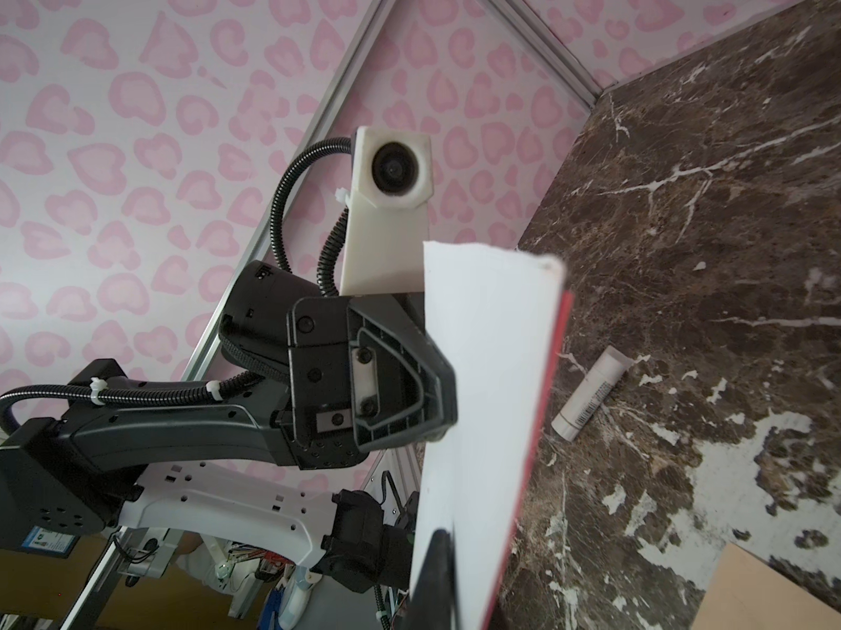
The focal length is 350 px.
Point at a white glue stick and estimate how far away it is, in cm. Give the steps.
Position in the image: (613, 364)
Edges: (558, 433), (622, 353)
Apparent span = sqrt((622 - 558)^2 + (433 - 353)^2) = 102 px
Real span ≈ 9.7 cm
Depth = focal length * real span / apparent span = 350 * 9.7 / 102 = 33.3 cm
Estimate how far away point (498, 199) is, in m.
0.725
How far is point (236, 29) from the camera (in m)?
0.552
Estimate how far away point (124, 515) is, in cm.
33.2
